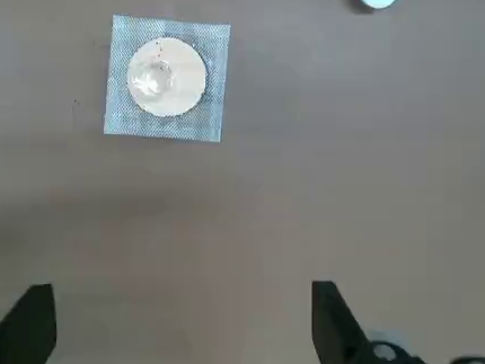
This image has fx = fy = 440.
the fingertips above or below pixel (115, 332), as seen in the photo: above
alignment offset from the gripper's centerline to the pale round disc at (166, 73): 4 cm to the left, 8 cm up
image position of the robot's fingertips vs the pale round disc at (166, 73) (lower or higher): lower
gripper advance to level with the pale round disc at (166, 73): 31 cm
